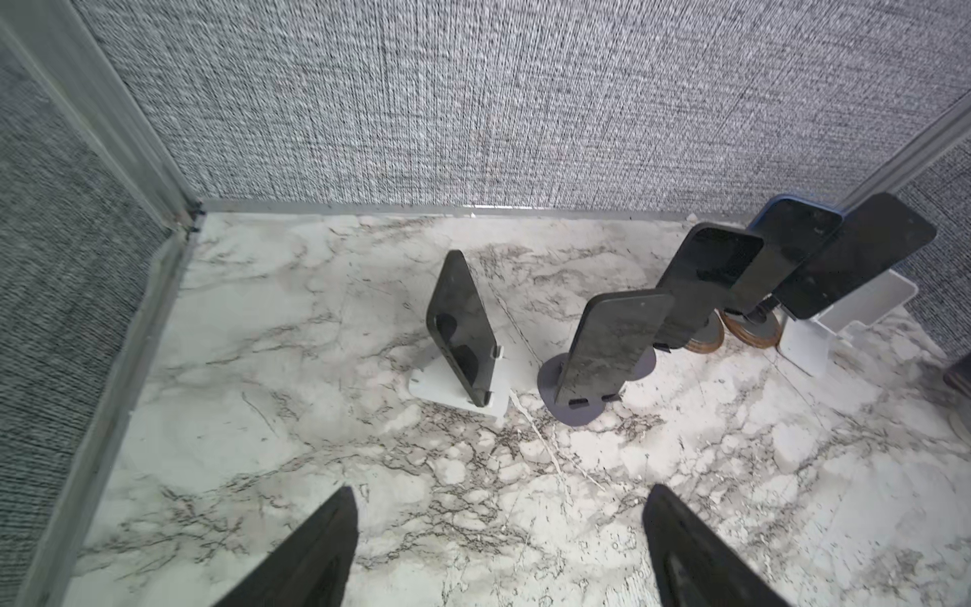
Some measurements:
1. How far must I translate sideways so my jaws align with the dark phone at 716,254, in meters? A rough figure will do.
0.21 to the right
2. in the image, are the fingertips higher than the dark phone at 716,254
no
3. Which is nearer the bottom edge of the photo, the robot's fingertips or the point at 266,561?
the point at 266,561
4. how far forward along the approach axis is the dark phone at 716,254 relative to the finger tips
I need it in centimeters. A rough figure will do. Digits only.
24
